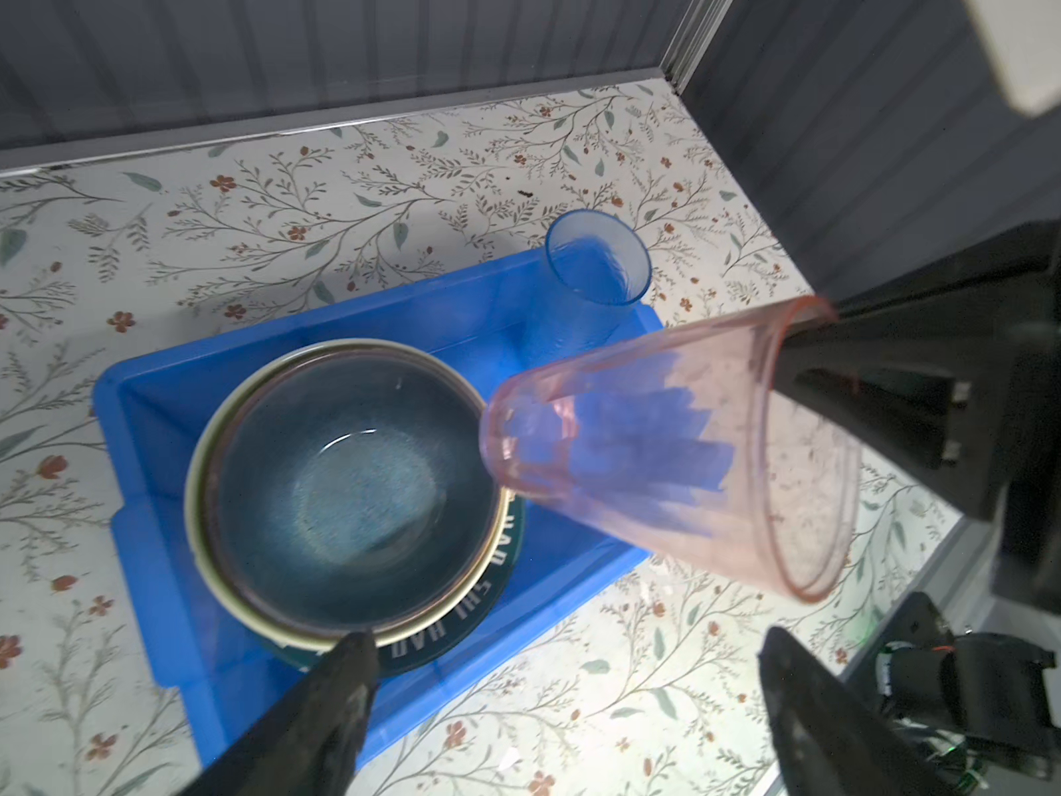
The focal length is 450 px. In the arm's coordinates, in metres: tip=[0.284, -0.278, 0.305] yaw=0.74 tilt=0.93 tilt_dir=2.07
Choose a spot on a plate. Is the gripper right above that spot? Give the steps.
Plate: pixel (472, 616)
Where the gripper would land: (449, 631)
Offset right in the picture ≈ 0.014 m
Offset up in the picture ≈ 0.008 m
Picture right, in the arm's axes = (cos(yaw), sin(yaw)) = (cos(0.74), sin(0.74)) = (0.738, 0.674)
Picture up, in the arm's axes = (-sin(yaw), cos(yaw)) = (-0.674, 0.738)
Move = offset right * picture right + offset up * picture up = 0.014 * (0.738, 0.674) + 0.008 * (-0.674, 0.738) = (0.005, 0.015) m
New position = tip + move = (0.284, -0.278) + (0.005, 0.015) = (0.289, -0.263) m
Length of the move = sqrt(0.005^2 + 0.015^2) = 0.016 m
Lined up (within 0.02 m)? 0.016 < 0.02, so yes
